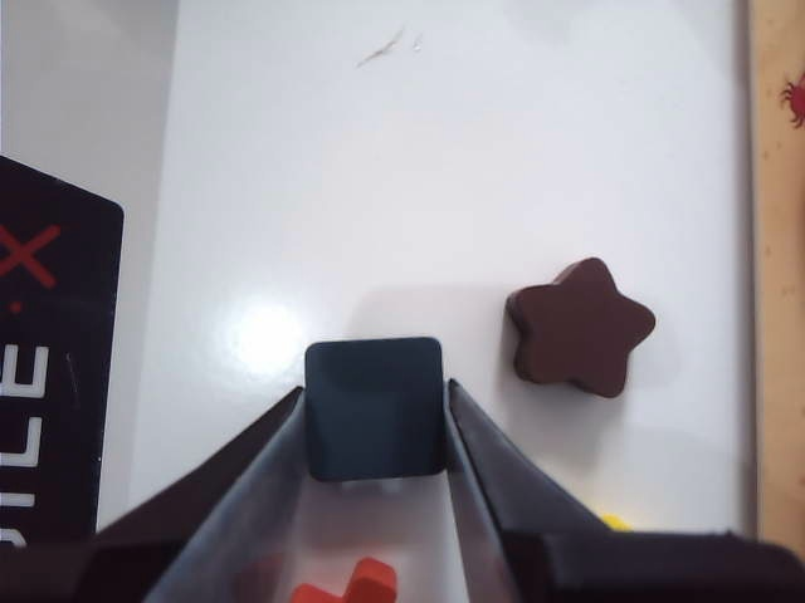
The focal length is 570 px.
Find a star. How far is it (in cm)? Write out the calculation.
Location: (580, 327)
Edge pixels: (506, 308), (646, 336)
Apparent size = sqrt((646 - 506)**2 + (336 - 308)**2) = 143 px
Physical size ~ 3.2 cm
Depth = focal length * physical size / apparent size = 570 * 3.2 / 143 = 12.8 cm
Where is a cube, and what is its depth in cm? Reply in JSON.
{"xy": [375, 406], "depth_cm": 12.8}
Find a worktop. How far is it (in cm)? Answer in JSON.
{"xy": [379, 162], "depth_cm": 14.6}
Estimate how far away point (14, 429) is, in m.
0.183
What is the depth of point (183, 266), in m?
0.146
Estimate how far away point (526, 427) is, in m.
0.143
